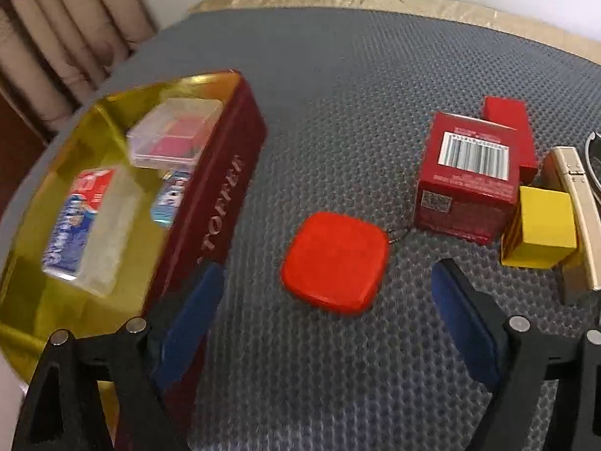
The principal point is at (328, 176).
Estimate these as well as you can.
**What are the coordinates, in cm, of the flat red square tag in a camera-centered frame with axes x forward, y right, z up?**
[12.3, 0.5, -3.7]

**What would the coordinates of the beige lighter be in the camera's reference frame (x forward, y right, z up), in cm?**
[10.0, 12.0, -1.6]

